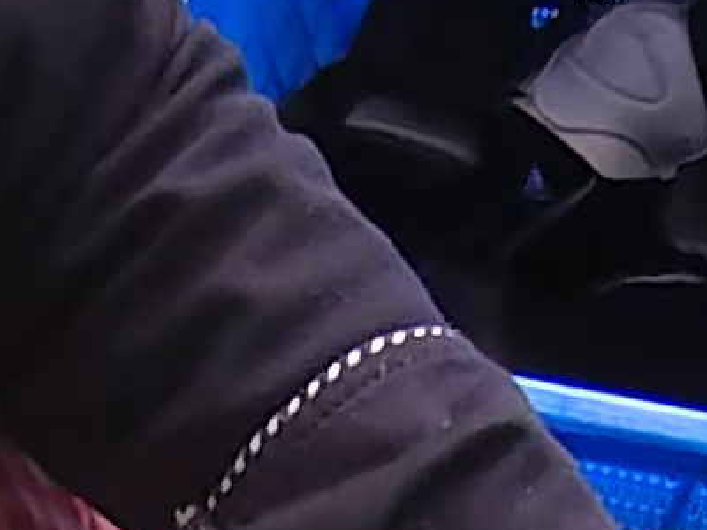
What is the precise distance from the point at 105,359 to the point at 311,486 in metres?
0.057

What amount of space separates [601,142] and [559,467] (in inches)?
19.24

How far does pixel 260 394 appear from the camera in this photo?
265 millimetres

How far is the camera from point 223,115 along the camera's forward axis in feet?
0.979

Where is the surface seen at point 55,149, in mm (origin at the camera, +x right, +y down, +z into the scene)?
(-64, -25, 269)

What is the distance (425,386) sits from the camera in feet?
0.861

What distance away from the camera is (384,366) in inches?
10.41

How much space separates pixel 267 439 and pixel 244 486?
12mm

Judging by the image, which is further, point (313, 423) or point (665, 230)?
point (665, 230)

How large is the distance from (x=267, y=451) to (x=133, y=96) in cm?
9.0

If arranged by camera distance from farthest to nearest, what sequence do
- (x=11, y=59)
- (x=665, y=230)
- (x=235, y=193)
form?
(x=665, y=230) > (x=235, y=193) > (x=11, y=59)

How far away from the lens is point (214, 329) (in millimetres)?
272

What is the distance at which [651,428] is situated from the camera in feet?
1.537

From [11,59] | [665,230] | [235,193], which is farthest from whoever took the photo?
[665,230]

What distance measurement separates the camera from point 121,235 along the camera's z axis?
27.7 cm

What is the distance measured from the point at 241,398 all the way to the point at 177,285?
3.0 cm

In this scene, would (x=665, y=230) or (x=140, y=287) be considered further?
(x=665, y=230)

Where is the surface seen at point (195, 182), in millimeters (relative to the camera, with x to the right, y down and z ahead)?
(-36, -18, 280)

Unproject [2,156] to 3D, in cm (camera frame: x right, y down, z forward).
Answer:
(-7.4, -2.3, 26.2)

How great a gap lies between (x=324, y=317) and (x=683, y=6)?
53.4cm

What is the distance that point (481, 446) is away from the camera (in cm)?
24.8

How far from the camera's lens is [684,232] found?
0.692 meters
